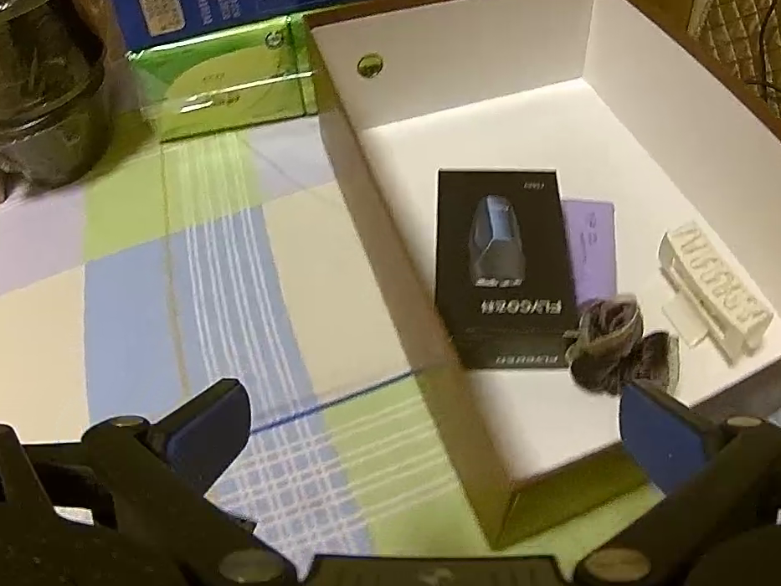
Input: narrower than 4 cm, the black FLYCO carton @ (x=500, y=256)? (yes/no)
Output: No
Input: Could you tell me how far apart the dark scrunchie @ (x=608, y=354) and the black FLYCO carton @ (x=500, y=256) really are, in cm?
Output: 8.5 cm
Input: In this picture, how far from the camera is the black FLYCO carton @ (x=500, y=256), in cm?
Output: 35.9 cm
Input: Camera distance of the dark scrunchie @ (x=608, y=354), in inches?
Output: 12.5 in
